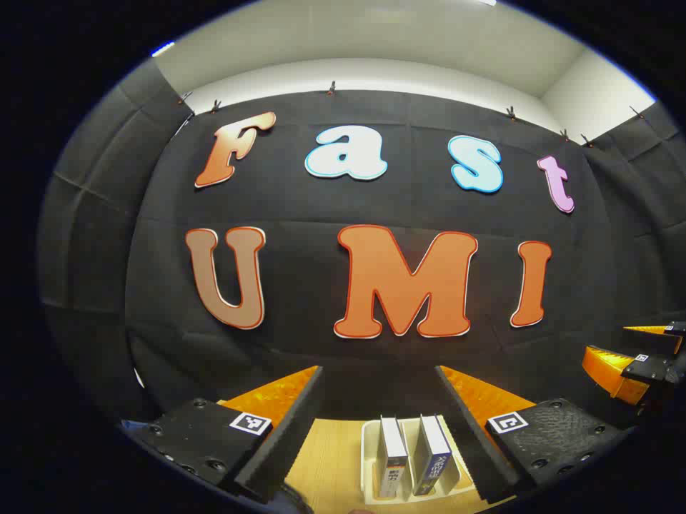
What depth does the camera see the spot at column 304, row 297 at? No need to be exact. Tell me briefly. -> In camera coordinates, the spot at column 304, row 297 has a depth of 59 cm.
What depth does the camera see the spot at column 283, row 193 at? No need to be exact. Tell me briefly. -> In camera coordinates, the spot at column 283, row 193 has a depth of 62 cm.
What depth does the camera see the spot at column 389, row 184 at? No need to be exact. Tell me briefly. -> In camera coordinates, the spot at column 389, row 184 has a depth of 60 cm.
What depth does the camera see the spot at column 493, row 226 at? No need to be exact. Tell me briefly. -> In camera coordinates, the spot at column 493, row 226 has a depth of 56 cm.
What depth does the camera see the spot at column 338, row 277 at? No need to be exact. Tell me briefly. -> In camera coordinates, the spot at column 338, row 277 has a depth of 59 cm.
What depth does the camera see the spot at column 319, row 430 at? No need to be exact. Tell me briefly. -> In camera coordinates, the spot at column 319, row 430 has a depth of 55 cm.
